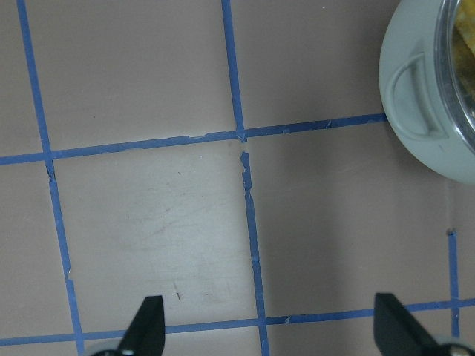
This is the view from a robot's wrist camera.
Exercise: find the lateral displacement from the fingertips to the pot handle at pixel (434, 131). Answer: right 14.9 centimetres
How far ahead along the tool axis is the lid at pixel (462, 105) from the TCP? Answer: 12.2 centimetres
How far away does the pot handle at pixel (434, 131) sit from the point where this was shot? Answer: 28.6 centimetres
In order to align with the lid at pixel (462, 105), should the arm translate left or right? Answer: right
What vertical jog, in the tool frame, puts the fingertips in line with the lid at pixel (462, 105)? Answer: up 10.2 centimetres
